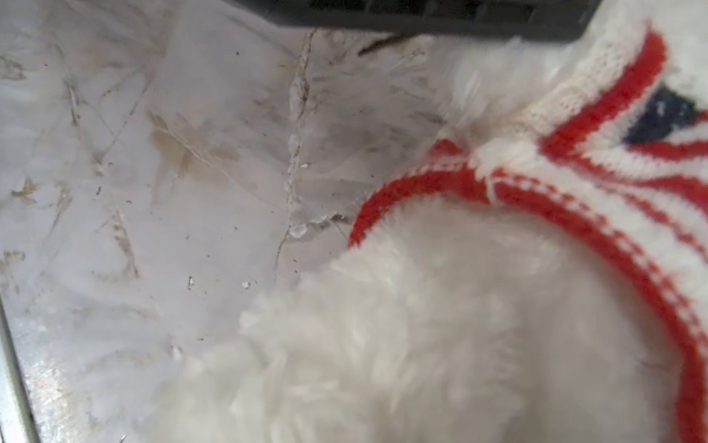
From the look of it, point <16, 340> is 21 centimetres from the camera.
Relative to the camera, point <202, 190> sits at a depth of 25 centimetres.
Measured from the camera, point <166, 173> sits behind point <484, 80> by 12 centimetres.
The photo places point <65, 350> at a depth of 21 centimetres.
Seen from the camera, point <504, 74> lies at a depth of 13 centimetres.
